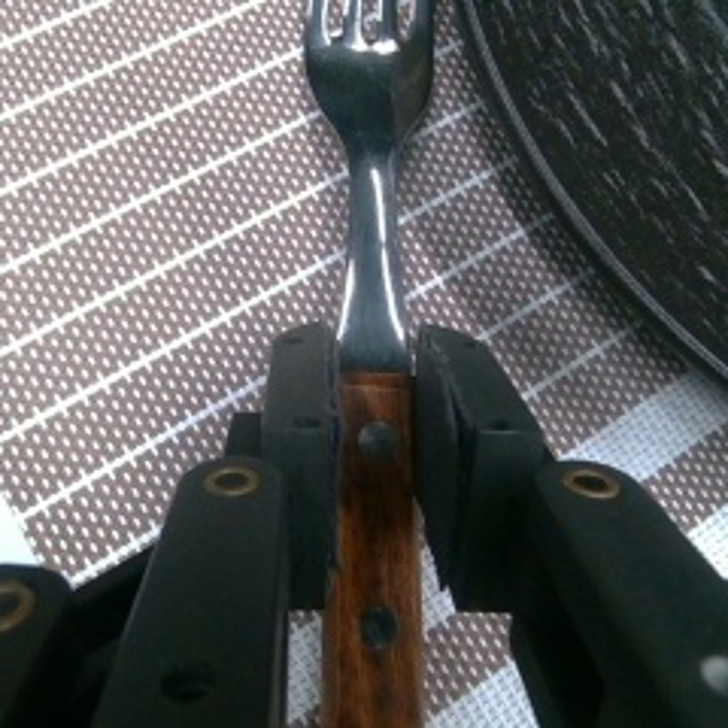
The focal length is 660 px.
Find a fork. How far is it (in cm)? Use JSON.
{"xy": [368, 74], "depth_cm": 9.9}
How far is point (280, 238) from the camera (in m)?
0.12
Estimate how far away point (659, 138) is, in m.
0.11
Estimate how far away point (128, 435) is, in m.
0.11
